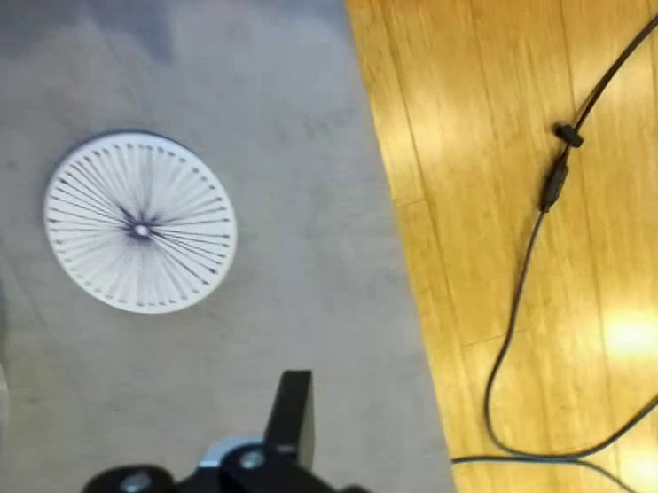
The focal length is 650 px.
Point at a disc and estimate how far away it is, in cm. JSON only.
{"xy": [138, 218], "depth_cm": 36.3}
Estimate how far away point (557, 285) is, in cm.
135.9
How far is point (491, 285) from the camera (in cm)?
135.5
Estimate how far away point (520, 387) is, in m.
1.453
